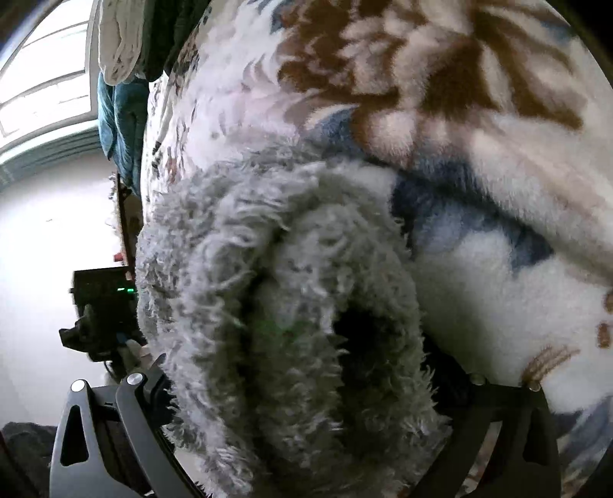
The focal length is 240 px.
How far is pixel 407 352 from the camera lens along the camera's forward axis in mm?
53
